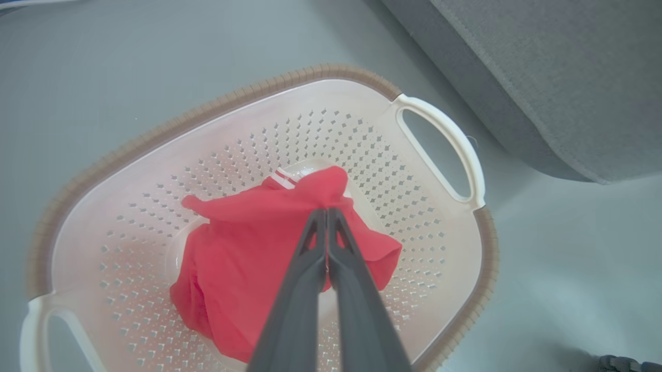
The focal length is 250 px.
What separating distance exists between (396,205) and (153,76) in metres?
0.37

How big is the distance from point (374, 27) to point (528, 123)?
28.6cm

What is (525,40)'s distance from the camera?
232mm

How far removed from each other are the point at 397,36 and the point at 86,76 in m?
0.46

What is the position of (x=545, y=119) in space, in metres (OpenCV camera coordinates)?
(0.223, -0.083, 0.256)

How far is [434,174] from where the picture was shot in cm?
20.7

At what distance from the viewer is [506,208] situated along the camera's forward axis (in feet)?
1.11

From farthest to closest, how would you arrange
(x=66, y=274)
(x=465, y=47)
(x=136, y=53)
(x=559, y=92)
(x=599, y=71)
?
(x=136, y=53) > (x=465, y=47) > (x=559, y=92) > (x=599, y=71) > (x=66, y=274)

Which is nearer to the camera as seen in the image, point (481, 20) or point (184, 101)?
point (481, 20)

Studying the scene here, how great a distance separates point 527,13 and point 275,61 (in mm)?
301

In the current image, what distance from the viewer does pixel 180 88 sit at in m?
0.34

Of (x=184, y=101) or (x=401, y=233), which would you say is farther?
(x=184, y=101)

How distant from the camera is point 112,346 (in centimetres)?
17.7

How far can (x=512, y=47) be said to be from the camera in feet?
0.80

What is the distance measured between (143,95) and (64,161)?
12.3 cm

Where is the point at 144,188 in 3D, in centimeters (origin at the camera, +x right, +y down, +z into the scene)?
(-15.3, -0.8, 19.5)

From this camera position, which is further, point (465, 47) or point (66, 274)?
point (465, 47)

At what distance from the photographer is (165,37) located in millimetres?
347

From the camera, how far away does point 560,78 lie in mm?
228

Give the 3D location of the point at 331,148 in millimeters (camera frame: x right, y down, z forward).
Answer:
(-2, -53, 269)

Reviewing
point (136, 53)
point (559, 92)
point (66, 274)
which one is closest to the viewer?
point (66, 274)

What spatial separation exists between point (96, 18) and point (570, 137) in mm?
621

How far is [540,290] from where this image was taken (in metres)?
0.31
